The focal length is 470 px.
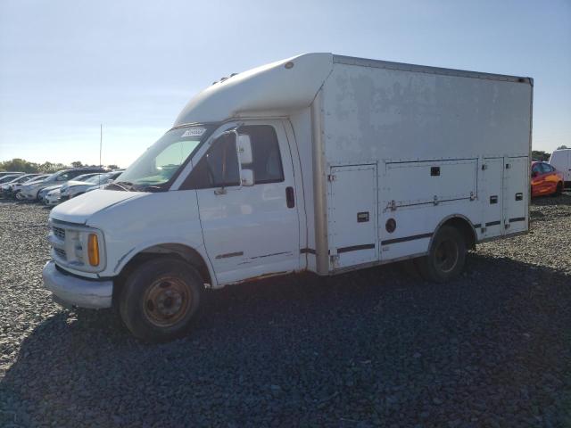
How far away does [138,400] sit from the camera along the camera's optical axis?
385cm

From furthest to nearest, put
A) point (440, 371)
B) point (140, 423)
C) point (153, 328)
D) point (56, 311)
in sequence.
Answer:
point (56, 311), point (153, 328), point (440, 371), point (140, 423)

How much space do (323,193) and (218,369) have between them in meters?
2.33

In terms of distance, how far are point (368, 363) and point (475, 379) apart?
3.00ft

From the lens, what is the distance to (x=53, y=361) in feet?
15.2

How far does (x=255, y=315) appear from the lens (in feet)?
19.0

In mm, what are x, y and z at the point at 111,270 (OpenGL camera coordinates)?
(-1697, -554, -4629)

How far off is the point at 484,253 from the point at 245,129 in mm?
5611

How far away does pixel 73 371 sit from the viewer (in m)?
4.43

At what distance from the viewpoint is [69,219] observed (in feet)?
16.1

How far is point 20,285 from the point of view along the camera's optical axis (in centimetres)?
734

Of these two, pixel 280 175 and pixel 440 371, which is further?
pixel 280 175

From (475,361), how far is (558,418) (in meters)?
0.96

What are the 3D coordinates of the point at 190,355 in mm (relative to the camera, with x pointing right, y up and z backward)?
(-946, -1409, -4715)

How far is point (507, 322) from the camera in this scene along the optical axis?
527 centimetres

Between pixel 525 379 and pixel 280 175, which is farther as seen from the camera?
pixel 280 175

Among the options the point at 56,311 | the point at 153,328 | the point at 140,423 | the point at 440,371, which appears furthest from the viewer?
the point at 56,311

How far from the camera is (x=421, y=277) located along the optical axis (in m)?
7.08

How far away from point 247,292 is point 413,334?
2.49m

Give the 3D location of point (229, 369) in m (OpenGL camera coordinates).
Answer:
(-0.51, -1.44, -4.37)

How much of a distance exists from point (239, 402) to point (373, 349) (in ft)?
5.01

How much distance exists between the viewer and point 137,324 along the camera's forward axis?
4.80 m
